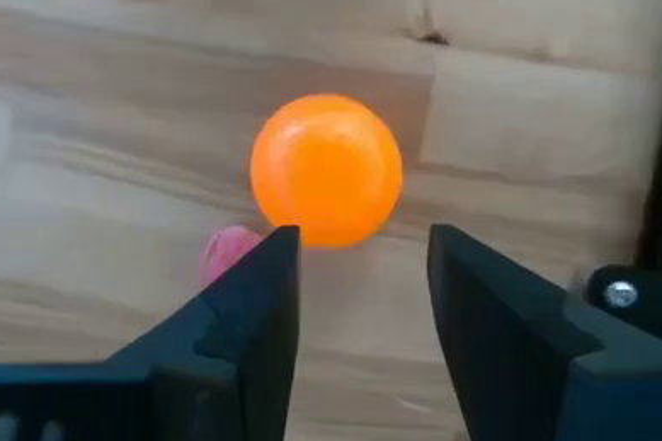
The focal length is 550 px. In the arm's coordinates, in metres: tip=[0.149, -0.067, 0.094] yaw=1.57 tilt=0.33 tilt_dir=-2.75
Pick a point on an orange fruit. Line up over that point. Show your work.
Orange fruit: at (329, 169)
Going straight down, the gripper lands at: (379, 202)
Error right in the picture ~ -0.016 m
Error up in the picture ~ 0.011 m
Picture right, in the arm's axes = (cos(yaw), sin(yaw)) = (cos(1.57), sin(1.57)) = (0.001, 1.000)
Picture up, in the arm's axes = (-sin(yaw), cos(yaw)) = (-1.000, 0.001)
Move = error right * picture right + error up * picture up = -0.016 * (0.001, 1.000) + 0.011 * (-1.000, 0.001) = (-0.011, -0.016) m
Goal = tip + move = (0.149, -0.067) + (-0.011, -0.016) = (0.138, -0.083) m
Distance to move = sqrt((-0.011)**2 + (-0.016)**2) = 0.019 m
Lined up already (within 0.02 m)? 0.019 < 0.02, so yes
